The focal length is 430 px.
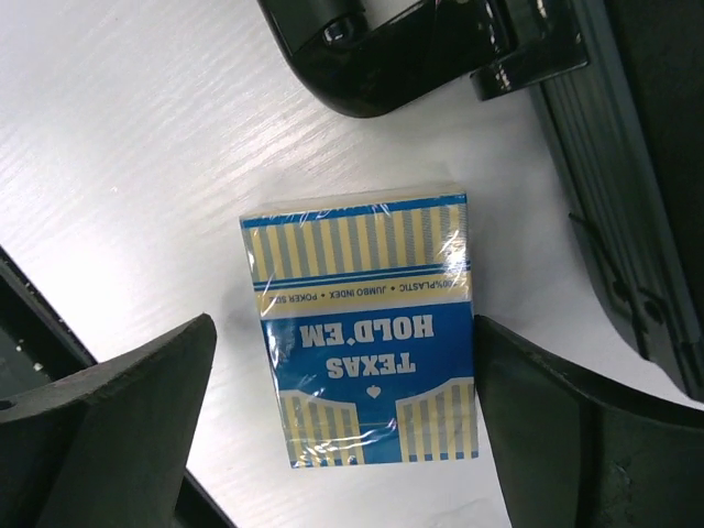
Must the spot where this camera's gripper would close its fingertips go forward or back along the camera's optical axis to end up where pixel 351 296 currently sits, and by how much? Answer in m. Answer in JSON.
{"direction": "back", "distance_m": 0.022}

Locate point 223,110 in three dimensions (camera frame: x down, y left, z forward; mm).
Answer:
(-49, 40, 134)

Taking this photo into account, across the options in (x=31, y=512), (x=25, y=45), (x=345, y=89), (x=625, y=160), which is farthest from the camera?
(x=25, y=45)

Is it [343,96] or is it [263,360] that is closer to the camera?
[343,96]

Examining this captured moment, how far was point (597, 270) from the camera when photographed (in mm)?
127

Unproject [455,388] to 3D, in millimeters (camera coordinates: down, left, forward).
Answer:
(38, -32, 134)

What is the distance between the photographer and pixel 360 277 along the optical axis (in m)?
0.12

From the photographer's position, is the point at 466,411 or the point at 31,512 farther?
the point at 466,411

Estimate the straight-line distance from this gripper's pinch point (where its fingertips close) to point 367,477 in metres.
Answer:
0.07

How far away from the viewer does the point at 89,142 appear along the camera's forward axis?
14.0 centimetres

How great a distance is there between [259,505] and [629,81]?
0.19 m

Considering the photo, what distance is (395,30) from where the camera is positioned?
99 millimetres

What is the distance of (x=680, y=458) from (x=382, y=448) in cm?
9.8

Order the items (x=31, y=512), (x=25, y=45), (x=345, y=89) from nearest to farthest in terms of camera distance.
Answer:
1. (x=31, y=512)
2. (x=345, y=89)
3. (x=25, y=45)

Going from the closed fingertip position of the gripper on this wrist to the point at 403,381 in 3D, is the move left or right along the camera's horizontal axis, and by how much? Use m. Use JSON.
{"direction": "right", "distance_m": 0.020}

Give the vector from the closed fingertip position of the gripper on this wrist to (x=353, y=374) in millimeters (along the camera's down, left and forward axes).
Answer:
(13, -4, -15)

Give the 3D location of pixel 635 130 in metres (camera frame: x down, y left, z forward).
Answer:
(-0.026, -0.053, 0.080)

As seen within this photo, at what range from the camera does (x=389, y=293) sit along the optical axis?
4.94 inches

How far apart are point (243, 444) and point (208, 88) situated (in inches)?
5.27

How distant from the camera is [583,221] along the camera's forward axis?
12.3 cm

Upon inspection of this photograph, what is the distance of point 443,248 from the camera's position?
0.12 m

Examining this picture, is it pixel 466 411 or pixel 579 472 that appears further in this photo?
pixel 466 411

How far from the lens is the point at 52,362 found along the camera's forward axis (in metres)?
0.17

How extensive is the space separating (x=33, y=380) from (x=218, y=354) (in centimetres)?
7.7

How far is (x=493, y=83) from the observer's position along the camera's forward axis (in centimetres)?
8.7

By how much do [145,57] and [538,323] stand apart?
15.4 centimetres
